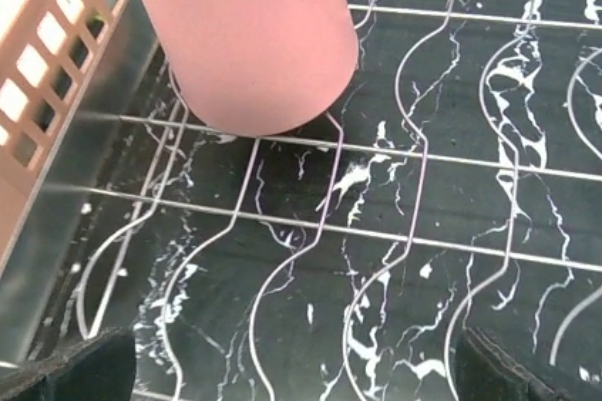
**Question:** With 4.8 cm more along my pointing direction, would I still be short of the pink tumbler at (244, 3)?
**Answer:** yes

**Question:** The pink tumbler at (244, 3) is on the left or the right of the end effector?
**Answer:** left

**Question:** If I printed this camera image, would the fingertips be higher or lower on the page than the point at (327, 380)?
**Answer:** higher

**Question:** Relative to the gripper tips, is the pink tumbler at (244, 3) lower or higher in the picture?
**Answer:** higher

